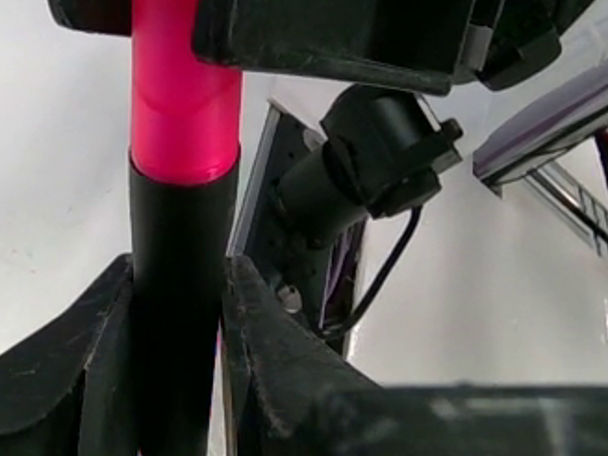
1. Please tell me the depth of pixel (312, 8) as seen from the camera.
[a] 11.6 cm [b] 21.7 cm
[a]
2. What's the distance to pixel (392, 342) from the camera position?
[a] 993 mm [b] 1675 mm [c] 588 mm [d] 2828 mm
[c]
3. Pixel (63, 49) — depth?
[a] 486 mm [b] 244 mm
[a]
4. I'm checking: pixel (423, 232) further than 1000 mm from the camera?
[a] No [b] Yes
[a]
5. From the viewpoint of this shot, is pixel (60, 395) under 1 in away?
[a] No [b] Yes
[a]
